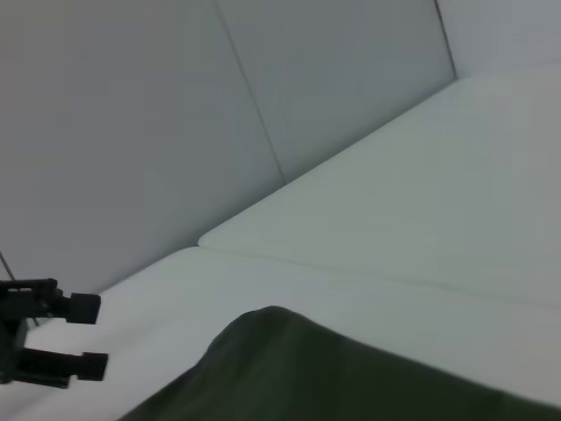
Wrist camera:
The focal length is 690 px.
Prompt: What's the depth of the surface at (98, 135) in this frame? Measure in millimeters. A rough figure will do. Digits only.
Response: 826

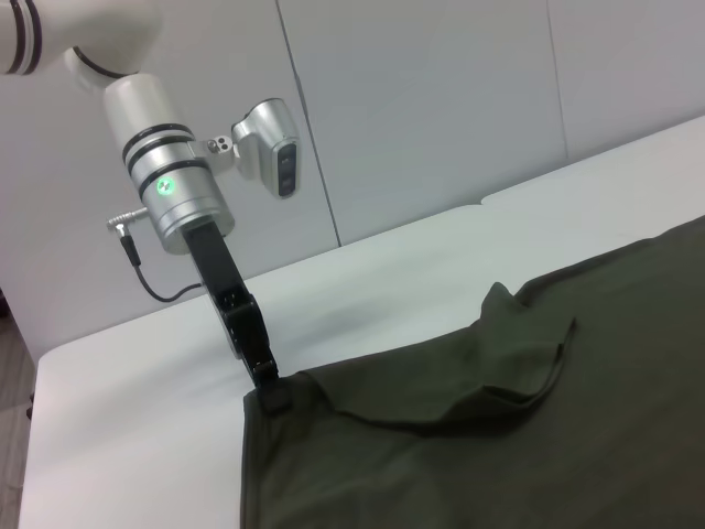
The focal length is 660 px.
Prompt: What's the depth of the surface at (290, 250) in this frame? Measure in millimeters. A rough figure will do. Digits only.
Response: 878

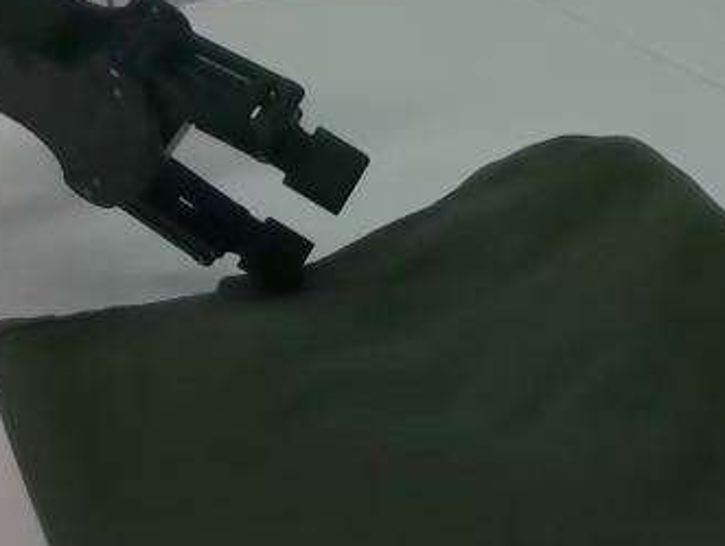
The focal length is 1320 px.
Prompt: What's the depth of the surface at (25, 187) in this frame? Measure in millimeters. A rough figure will do. Digits only.
Response: 555

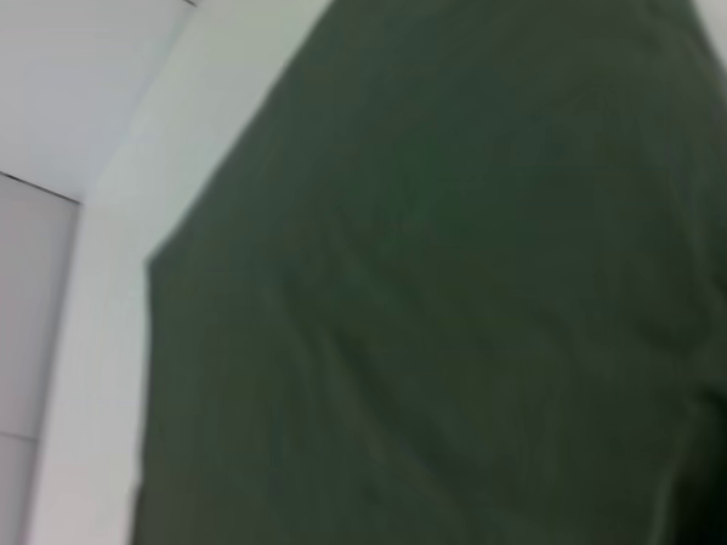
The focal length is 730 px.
Prompt: What's the depth of the surface at (81, 351) in this frame? Measure in millimeters. A rough figure will do. Digits only.
Response: 835

